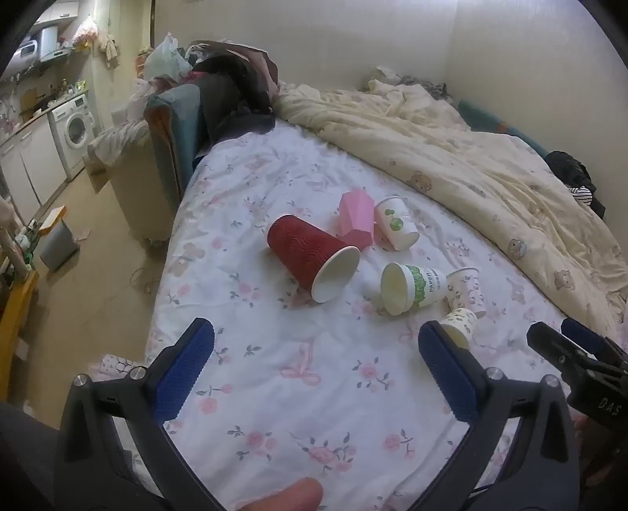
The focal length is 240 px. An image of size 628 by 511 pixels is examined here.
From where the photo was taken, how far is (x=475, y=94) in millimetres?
1082

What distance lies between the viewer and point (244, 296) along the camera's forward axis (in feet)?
1.030

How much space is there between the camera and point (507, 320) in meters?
0.316

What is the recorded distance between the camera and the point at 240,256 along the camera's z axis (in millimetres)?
356

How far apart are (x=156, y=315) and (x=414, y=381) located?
34.5cm

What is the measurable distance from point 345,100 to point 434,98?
664 millimetres

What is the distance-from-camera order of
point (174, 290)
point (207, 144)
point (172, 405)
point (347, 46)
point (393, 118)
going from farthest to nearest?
point (347, 46) → point (393, 118) → point (207, 144) → point (174, 290) → point (172, 405)

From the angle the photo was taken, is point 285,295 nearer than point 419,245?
Yes

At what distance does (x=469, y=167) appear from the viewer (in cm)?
58.3

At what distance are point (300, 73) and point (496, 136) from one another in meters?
1.184

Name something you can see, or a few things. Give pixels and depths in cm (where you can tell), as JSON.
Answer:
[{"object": "red ribbed cup", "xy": [310, 256], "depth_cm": 29.5}, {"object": "pink cartoon cup", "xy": [467, 289], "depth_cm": 30.3}, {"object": "green-banded paper cup", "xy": [412, 289], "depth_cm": 29.0}, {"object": "pink faceted cup", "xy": [355, 218], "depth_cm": 39.2}, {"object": "grey bin", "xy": [59, 240]}, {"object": "yellow cartoon cup", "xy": [457, 324], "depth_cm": 24.6}]

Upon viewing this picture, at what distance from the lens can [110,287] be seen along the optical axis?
784 millimetres

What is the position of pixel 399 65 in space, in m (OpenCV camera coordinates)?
(0.576, -1.281, 1.220)

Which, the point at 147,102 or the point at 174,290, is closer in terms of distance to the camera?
the point at 174,290

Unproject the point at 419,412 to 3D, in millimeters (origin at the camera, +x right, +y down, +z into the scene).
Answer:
(126, 193, 225)

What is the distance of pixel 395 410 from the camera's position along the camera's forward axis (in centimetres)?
22.9

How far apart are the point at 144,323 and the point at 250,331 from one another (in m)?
0.731

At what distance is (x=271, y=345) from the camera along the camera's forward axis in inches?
10.79
